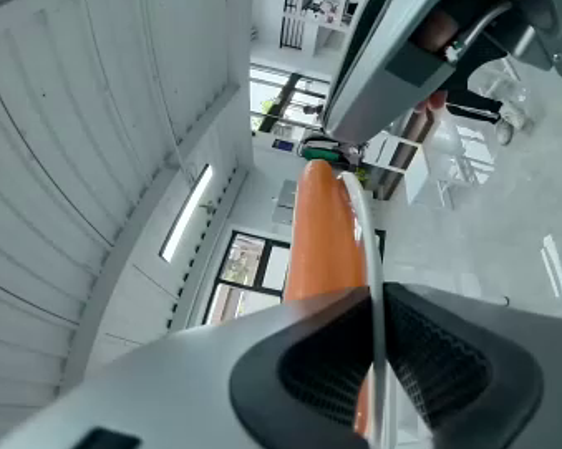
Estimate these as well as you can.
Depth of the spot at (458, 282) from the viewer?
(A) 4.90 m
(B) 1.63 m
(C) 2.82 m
B
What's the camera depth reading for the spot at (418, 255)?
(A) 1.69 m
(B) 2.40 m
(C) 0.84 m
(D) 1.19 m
B
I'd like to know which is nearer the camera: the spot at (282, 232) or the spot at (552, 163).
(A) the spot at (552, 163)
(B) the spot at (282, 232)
A
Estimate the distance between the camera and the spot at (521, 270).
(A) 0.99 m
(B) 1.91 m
A
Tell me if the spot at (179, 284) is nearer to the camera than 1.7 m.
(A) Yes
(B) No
B
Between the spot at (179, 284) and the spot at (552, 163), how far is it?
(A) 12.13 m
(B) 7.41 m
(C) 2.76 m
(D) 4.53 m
D
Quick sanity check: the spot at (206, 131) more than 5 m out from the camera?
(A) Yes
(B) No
B
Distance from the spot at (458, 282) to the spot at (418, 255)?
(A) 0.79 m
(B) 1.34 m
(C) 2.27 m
A
